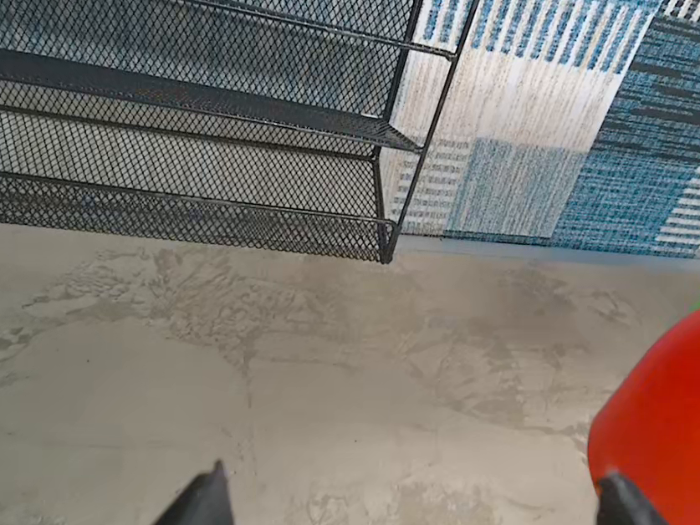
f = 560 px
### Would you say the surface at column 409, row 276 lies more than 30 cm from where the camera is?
Yes

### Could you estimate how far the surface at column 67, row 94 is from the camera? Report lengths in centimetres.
About 44.9 cm.

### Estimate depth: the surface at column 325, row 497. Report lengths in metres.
0.394 m or so.

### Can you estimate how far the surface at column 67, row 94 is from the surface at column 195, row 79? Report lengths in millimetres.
I'd say 93 mm.

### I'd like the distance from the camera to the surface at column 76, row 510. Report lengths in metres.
The depth is 0.368 m.

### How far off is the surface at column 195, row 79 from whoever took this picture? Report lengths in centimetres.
About 46.3 cm from the camera.

